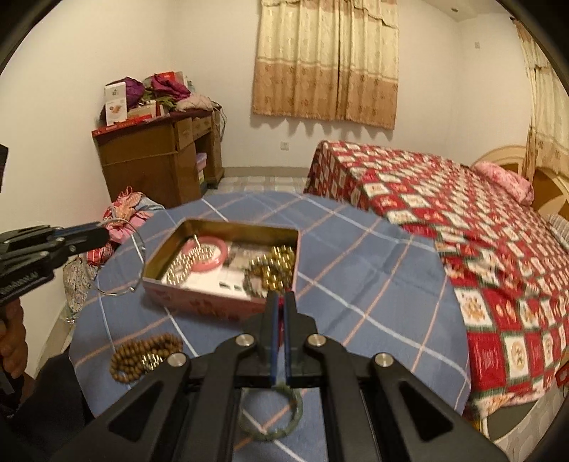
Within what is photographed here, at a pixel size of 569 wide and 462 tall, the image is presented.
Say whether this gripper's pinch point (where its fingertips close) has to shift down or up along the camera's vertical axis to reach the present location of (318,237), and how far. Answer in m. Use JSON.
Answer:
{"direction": "up", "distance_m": 0.046}

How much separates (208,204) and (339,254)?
11.87 inches

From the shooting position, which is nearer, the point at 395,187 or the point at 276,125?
the point at 395,187

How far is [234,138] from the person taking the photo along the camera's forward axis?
208.4 cm

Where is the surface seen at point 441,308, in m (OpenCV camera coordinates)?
(0.236, 0.095, 0.238)

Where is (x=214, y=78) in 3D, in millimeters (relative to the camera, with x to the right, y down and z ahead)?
(-634, -1642, 1657)

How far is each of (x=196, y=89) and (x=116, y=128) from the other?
49.33 inches

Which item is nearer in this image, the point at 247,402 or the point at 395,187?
the point at 247,402

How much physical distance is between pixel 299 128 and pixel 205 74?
1.157 meters

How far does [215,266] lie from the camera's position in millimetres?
322

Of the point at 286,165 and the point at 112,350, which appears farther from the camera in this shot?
the point at 286,165

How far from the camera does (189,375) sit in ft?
0.200

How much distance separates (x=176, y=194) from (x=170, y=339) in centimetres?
115.7

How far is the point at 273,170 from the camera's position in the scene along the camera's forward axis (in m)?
2.313

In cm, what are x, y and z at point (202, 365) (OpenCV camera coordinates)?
(-2.7, 4.4, 6.6)

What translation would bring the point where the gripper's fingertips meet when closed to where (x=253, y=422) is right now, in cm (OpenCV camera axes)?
(-2.4, 13.1, 2.2)

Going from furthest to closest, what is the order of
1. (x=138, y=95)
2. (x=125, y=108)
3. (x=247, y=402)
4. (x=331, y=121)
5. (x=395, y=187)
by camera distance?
(x=331, y=121) → (x=138, y=95) → (x=125, y=108) → (x=395, y=187) → (x=247, y=402)

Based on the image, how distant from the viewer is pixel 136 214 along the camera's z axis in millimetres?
1057

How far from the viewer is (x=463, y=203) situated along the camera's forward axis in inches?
23.77

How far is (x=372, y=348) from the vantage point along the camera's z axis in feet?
0.703

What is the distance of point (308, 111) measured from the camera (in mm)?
1857

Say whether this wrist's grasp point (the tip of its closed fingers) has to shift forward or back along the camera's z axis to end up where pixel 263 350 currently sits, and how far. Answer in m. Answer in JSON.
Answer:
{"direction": "back", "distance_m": 0.055}

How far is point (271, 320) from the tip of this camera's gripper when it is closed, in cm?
3.8

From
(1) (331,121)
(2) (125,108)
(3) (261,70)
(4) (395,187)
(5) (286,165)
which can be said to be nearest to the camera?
(4) (395,187)

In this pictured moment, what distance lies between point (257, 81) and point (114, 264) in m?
2.089

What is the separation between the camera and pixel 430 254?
1.019 feet

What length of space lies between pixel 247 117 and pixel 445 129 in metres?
2.407
